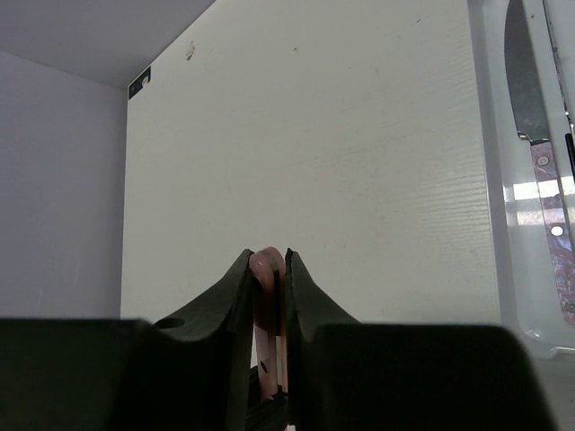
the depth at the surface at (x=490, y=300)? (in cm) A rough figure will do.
around 25 cm
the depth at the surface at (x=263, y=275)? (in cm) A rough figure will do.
around 13 cm
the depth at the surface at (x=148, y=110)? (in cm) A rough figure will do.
around 70 cm
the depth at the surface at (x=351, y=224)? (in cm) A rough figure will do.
around 34 cm
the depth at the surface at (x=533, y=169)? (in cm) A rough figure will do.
around 23 cm
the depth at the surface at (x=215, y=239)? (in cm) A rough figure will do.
around 49 cm
